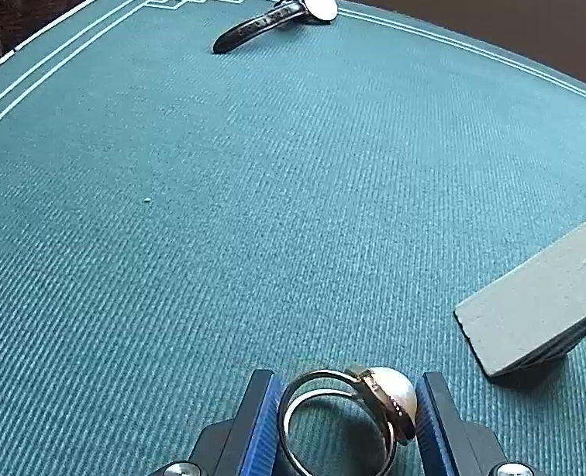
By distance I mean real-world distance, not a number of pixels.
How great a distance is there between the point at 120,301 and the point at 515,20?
55.7 centimetres

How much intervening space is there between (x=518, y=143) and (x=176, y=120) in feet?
0.634

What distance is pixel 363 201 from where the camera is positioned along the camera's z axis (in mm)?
195

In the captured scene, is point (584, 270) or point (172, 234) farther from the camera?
point (172, 234)

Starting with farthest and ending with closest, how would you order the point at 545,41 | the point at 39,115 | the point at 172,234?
the point at 545,41
the point at 39,115
the point at 172,234

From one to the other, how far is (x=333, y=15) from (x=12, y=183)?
262 millimetres

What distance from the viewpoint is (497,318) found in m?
0.149

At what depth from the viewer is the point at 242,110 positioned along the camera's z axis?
0.230 metres

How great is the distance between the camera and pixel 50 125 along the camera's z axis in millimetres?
203

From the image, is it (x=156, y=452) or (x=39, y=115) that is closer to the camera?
(x=156, y=452)

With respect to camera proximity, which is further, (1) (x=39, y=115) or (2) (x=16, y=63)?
(2) (x=16, y=63)

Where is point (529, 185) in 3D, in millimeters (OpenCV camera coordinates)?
(123, -29, 227)

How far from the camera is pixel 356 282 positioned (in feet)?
0.539

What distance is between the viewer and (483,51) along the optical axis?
363mm

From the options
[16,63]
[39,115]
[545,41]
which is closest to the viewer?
[39,115]

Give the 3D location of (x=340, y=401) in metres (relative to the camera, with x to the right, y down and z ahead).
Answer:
(0.013, 0.047, 0.131)

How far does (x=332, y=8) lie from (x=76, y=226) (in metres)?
0.265

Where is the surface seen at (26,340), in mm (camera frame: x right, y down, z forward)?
(-83, 30, 128)

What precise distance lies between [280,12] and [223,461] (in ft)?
0.923

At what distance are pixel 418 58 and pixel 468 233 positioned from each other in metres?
0.180

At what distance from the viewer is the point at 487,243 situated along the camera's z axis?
0.621ft

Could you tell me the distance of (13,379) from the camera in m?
0.118

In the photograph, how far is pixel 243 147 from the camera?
0.209 meters
